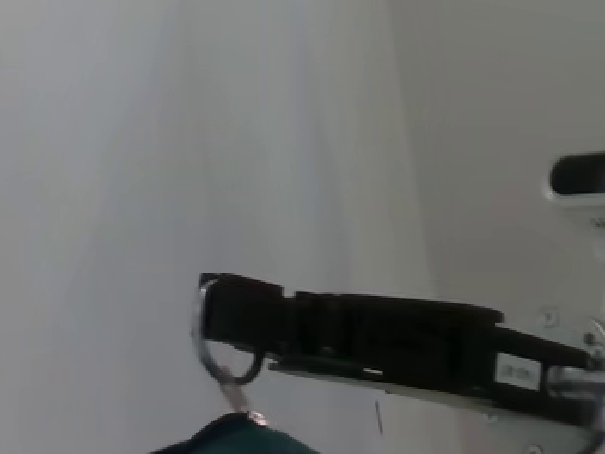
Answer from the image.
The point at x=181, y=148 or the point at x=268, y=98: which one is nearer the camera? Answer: the point at x=181, y=148
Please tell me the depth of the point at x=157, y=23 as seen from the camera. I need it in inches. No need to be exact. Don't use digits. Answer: thirty-seven inches
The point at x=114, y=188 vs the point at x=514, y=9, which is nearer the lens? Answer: the point at x=114, y=188
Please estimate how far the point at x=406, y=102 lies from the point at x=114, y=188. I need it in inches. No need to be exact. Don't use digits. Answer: thirty-four inches
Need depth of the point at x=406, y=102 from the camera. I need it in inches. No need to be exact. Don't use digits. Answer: sixty-four inches
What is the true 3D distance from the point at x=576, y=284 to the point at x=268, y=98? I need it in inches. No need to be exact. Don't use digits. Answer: twenty-three inches
